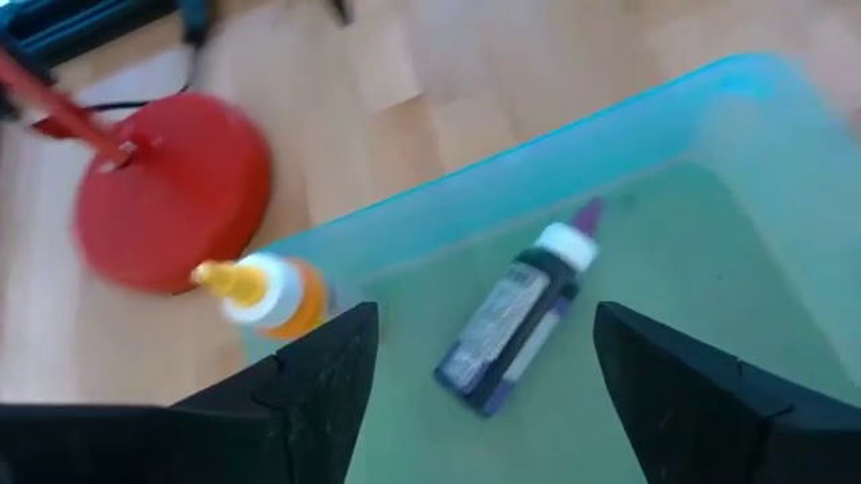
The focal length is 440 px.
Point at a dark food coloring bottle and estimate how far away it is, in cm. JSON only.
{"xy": [518, 323], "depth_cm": 20.1}
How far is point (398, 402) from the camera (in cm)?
23.0
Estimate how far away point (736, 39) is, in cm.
24.4
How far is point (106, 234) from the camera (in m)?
0.277
